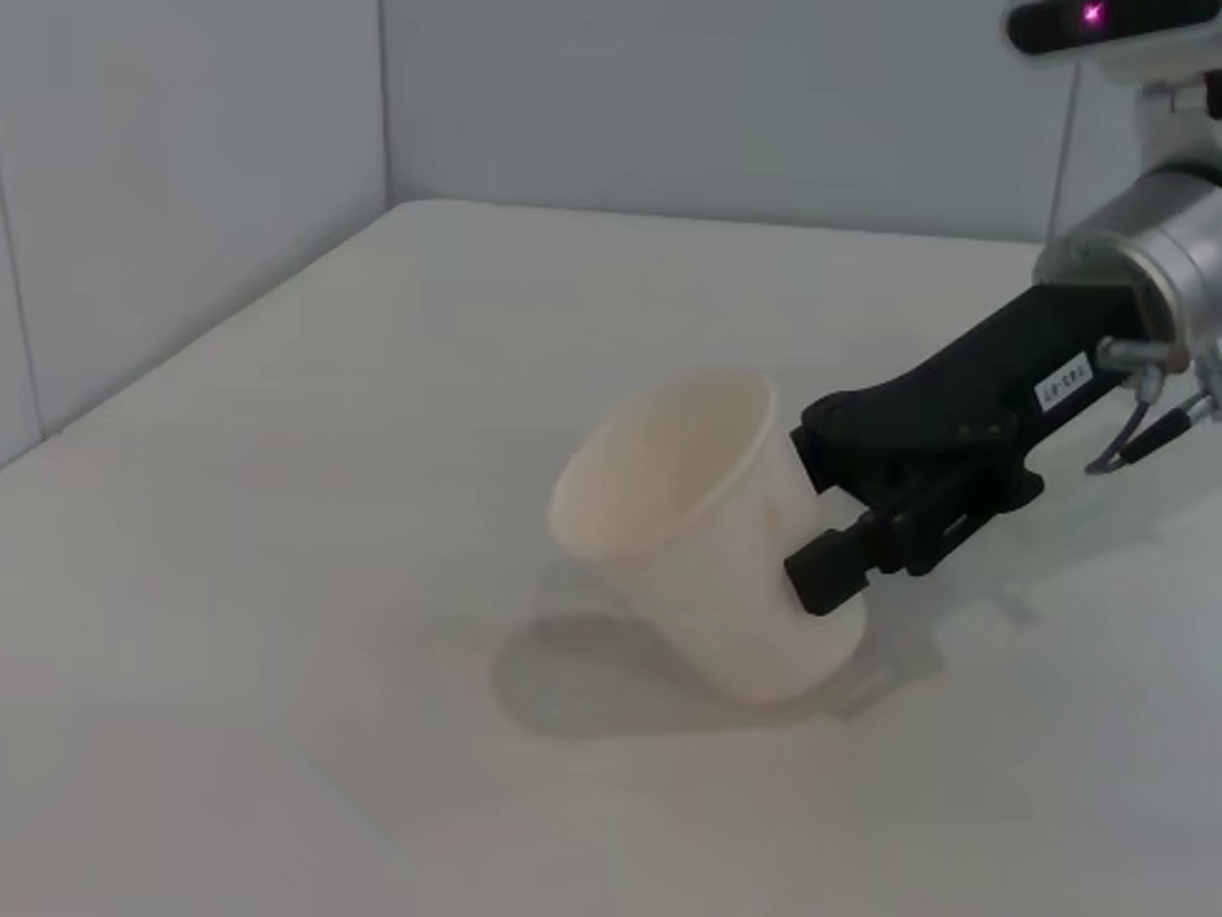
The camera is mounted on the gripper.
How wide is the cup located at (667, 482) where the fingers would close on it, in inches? Approximately 2.5 in.
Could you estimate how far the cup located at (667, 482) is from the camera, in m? Around 0.469 m.
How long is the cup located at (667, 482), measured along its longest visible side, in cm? I'd put the cup located at (667, 482) at 10.2 cm.
